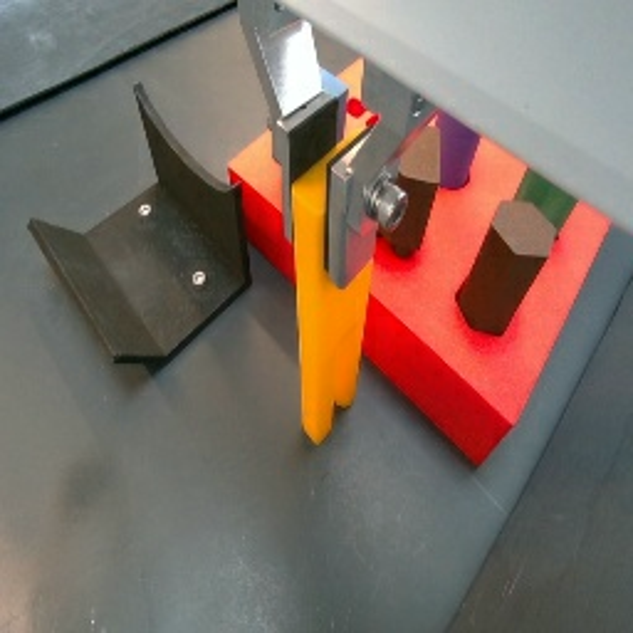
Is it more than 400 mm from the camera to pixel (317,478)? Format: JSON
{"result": false}
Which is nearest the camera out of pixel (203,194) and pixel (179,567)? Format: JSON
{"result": "pixel (179,567)"}
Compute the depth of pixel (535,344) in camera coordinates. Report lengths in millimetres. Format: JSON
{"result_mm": 224}
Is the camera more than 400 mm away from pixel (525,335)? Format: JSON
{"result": false}
